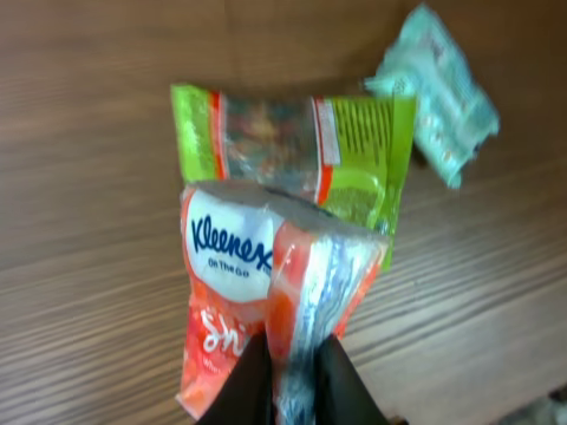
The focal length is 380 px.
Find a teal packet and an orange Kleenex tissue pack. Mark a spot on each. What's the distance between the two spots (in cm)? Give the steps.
Teal packet: at (436, 87), depth ≈ 30.0 cm
Orange Kleenex tissue pack: at (247, 266), depth ≈ 8.8 cm
Gap in the image plane ≈ 16.3 cm
Depth gap = 30.0 − 8.8 = 21.2 cm
Straight-line distance = √(gap in the image plane² + depth gap²) = √(16.3² + 21.2²) = 26.7 cm
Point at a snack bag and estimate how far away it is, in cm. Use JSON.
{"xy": [289, 149], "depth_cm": 26.4}
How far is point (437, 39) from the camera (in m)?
0.303
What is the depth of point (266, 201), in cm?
9.3
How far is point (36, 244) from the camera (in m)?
0.261
